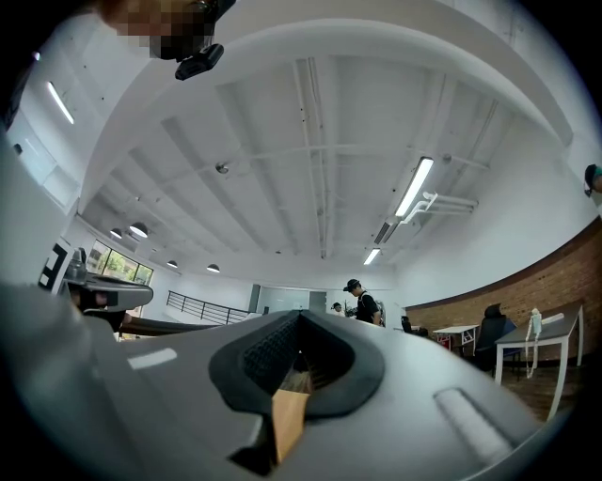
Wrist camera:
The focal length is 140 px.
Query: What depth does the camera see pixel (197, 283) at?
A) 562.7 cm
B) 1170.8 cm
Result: A
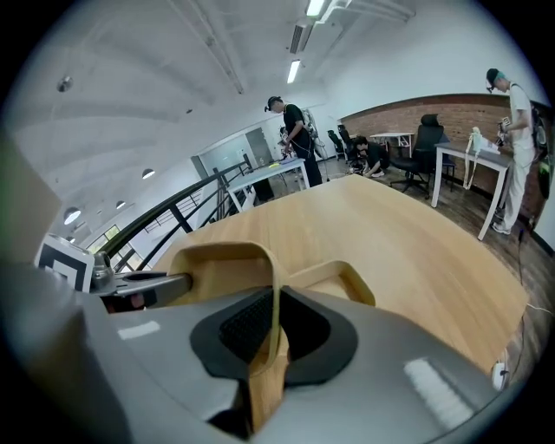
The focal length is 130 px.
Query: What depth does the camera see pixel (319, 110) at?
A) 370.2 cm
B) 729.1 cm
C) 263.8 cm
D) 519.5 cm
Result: A
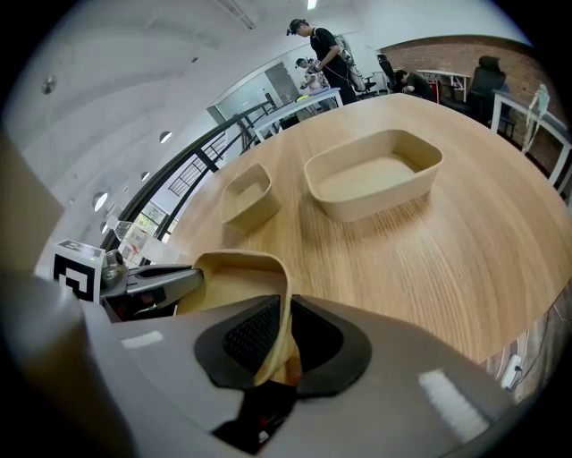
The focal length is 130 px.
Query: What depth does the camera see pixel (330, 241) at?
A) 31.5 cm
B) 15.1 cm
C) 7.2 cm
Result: B
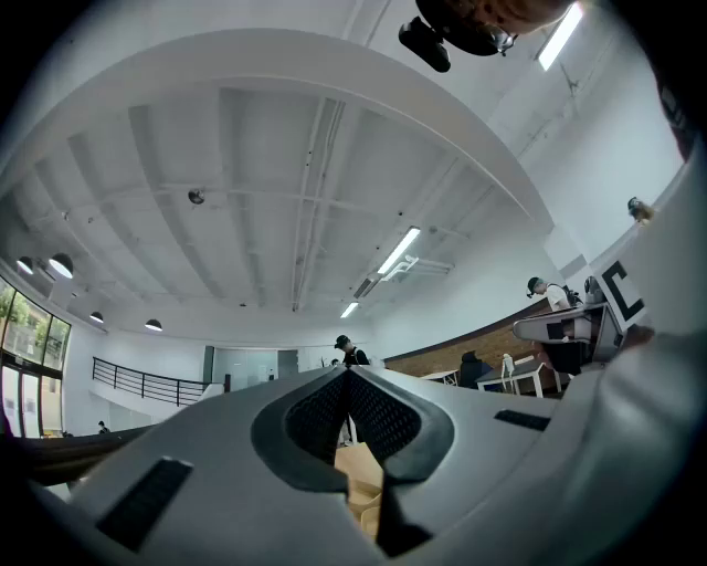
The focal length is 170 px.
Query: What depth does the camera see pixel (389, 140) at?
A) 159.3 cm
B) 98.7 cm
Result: A
